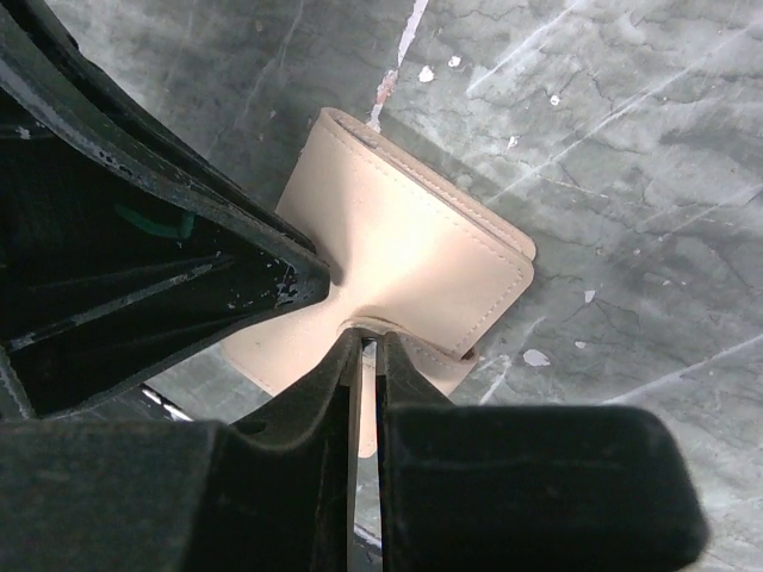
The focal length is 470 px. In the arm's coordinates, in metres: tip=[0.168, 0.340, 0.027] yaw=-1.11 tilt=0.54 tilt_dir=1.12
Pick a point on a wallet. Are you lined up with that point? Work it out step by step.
Wallet: at (427, 267)
Spot straight below the gripper: (385, 329)
Error right in the picture ≈ 0.013 m
Error up in the picture ≈ 0.025 m
Picture right, in the arm's axes = (cos(yaw), sin(yaw)) = (cos(-1.11), sin(-1.11)) = (0.445, -0.896)
Picture up, in the arm's axes = (-sin(yaw), cos(yaw)) = (0.896, 0.445)
Move = error right × picture right + error up × picture up = 0.013 × (0.445, -0.896) + 0.025 × (0.896, 0.445) = (0.028, -0.001) m
Target = tip + move = (0.168, 0.340) + (0.028, -0.001) = (0.196, 0.339) m
Distance to move = √(0.028² + (-0.001)²) = 0.028 m
Lined up (within 0.02 m)? 0.028 ≥ 0.02, so no
